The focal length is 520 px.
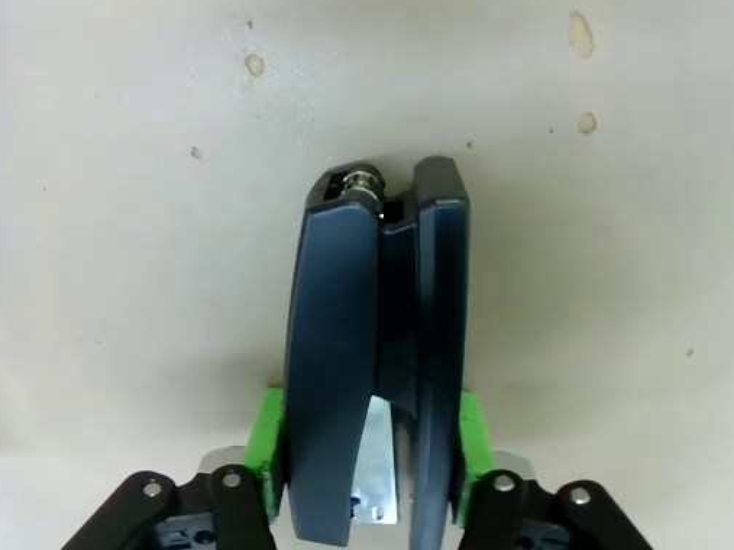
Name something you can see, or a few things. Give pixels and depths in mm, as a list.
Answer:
- black stapler [381, 337]: 108 mm

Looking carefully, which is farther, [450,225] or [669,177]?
[669,177]

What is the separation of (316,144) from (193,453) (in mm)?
118

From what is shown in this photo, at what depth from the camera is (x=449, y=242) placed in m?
0.095

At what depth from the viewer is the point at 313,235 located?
99 mm

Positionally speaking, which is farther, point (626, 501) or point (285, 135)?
point (626, 501)

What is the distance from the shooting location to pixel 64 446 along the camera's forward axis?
171 mm

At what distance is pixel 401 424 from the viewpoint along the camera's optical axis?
123 mm

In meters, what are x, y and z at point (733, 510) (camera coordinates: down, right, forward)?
(0.123, 0.193, 0.206)

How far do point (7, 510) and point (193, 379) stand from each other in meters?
0.158

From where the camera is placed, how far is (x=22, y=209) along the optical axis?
0.415 feet

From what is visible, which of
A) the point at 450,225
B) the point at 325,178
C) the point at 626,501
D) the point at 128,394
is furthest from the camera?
the point at 626,501

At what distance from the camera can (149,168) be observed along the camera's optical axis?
12.3cm

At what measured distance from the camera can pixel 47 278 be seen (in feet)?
0.450

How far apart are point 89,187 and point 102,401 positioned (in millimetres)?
78

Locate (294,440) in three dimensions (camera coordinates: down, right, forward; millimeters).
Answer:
(40, -17, 120)

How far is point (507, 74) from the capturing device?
0.114 m

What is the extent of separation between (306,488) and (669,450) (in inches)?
5.73
